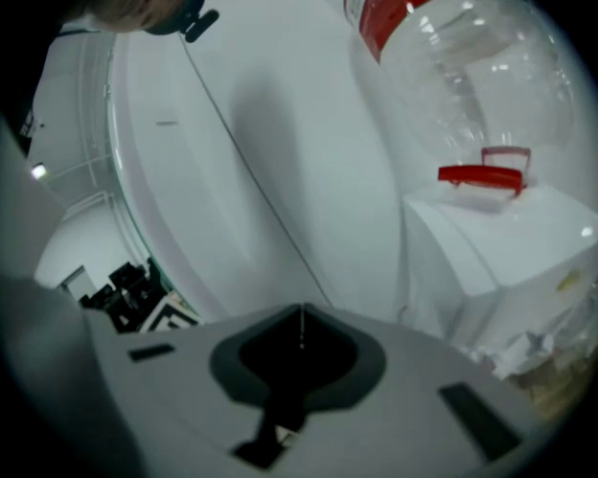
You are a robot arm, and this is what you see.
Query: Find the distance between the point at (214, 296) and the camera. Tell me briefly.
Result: 489 mm, roughly.
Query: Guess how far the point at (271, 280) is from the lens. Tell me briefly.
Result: Maybe 641 mm.
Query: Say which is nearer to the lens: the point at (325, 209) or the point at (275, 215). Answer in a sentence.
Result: The point at (325, 209) is in front.
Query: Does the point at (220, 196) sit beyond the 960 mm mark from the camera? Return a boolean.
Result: False
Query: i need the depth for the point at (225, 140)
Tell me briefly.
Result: Depth: 372 mm.
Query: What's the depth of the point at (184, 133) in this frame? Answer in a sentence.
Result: Its depth is about 415 mm.
